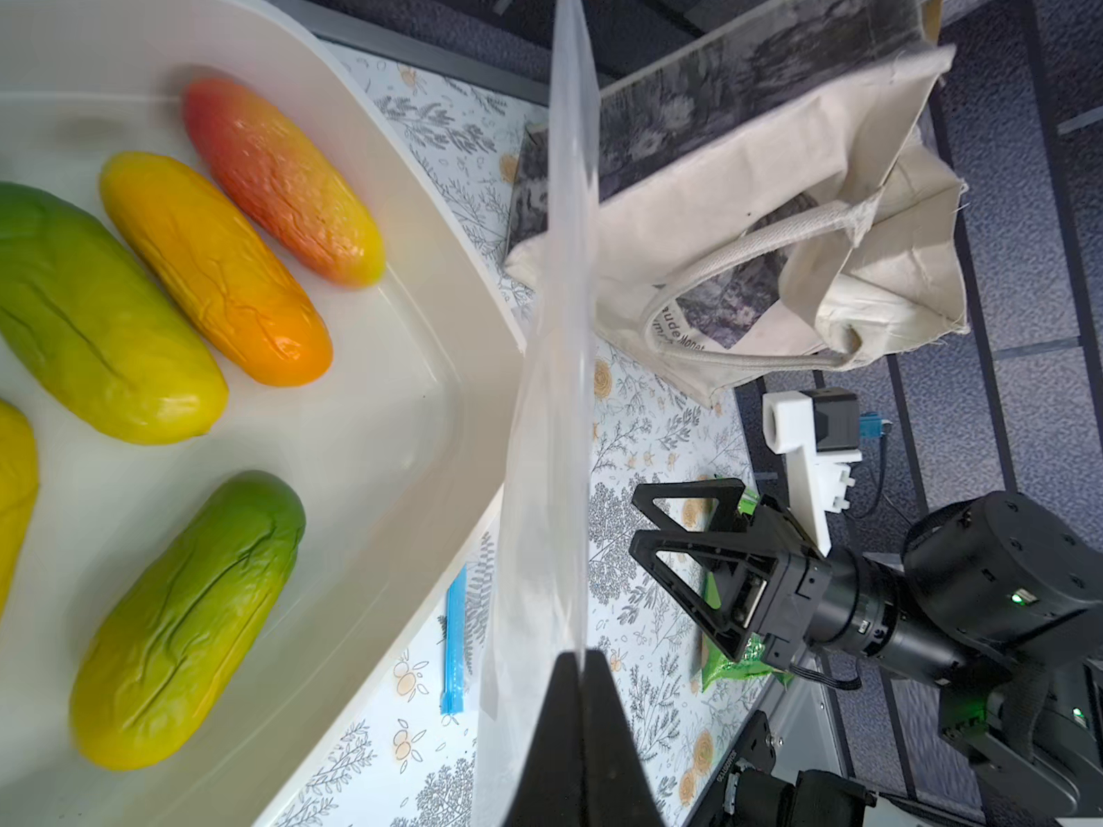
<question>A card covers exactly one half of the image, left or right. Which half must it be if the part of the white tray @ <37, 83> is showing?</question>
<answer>Right</answer>
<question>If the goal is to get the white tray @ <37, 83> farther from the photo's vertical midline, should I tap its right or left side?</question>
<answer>Right</answer>
